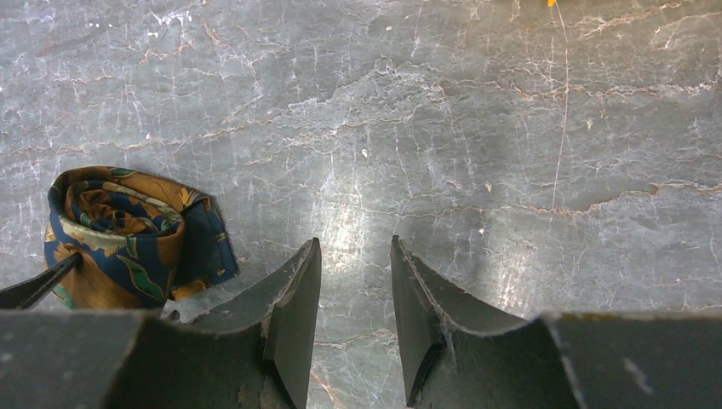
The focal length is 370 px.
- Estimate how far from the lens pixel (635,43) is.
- Maybe 17.8 centimetres.
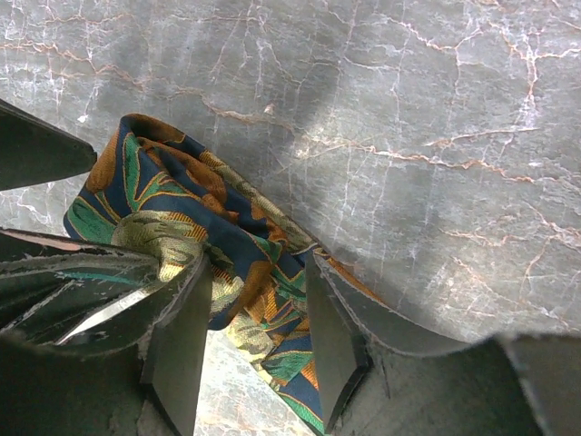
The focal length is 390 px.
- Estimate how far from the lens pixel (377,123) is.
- Maybe 15.8 centimetres.
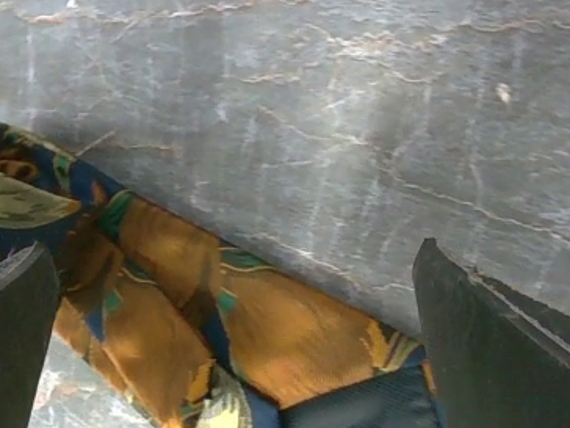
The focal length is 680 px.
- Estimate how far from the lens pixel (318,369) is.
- Maybe 21.3 centimetres.
